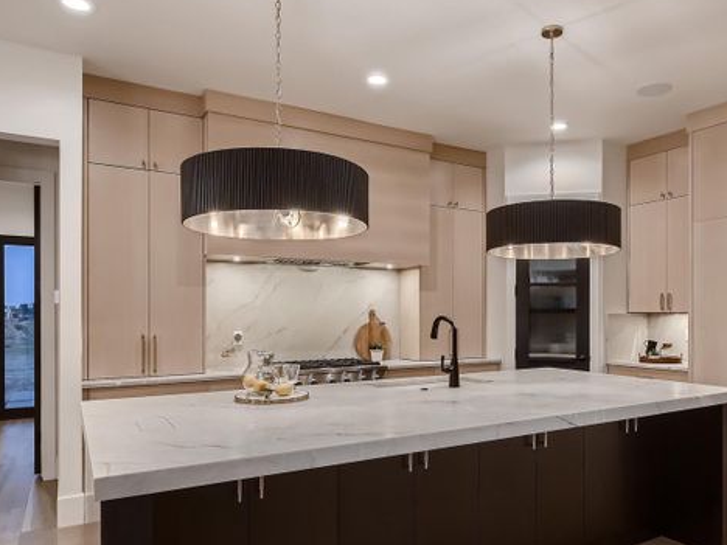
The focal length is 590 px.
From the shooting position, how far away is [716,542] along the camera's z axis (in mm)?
2551

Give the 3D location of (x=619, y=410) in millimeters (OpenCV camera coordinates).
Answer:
(970, 525, 2082)

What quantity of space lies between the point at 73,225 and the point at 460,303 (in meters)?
2.83

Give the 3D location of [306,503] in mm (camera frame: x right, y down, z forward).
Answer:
(-179, 768, 1910)

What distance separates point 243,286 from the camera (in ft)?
14.7

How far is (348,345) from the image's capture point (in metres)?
4.82

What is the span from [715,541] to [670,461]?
42cm

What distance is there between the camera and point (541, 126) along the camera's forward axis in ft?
14.8

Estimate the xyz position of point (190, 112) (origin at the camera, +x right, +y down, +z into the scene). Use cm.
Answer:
(-110, -102, 409)

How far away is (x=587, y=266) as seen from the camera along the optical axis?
184 inches

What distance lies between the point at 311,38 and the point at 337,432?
7.40 feet

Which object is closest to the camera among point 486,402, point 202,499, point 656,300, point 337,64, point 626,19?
point 202,499

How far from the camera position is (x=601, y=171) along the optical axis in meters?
4.69

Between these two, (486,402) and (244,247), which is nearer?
(486,402)

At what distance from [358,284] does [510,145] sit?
5.79ft

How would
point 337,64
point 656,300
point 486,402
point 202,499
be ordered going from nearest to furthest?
point 202,499 < point 486,402 < point 337,64 < point 656,300

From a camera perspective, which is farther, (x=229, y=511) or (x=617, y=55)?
(x=617, y=55)

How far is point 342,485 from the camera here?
1.98m

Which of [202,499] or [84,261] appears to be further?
[84,261]

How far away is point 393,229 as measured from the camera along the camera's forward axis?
14.9 feet

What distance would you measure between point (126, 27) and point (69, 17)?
250 millimetres

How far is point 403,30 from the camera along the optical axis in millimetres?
3074

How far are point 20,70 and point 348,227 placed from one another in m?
2.26
